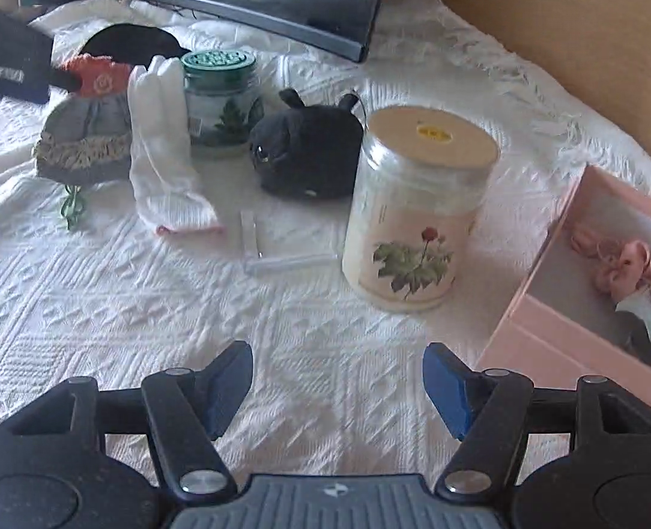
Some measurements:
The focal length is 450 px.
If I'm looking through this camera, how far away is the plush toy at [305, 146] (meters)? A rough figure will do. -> Approx. 0.29m
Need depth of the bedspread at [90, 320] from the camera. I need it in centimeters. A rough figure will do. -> Approx. 23cm
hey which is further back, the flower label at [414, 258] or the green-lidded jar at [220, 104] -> The green-lidded jar
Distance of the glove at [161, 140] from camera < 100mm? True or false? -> False
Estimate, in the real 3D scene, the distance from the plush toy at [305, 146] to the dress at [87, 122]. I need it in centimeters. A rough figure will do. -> Approx. 18cm
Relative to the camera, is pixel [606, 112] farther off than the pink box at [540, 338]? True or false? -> True
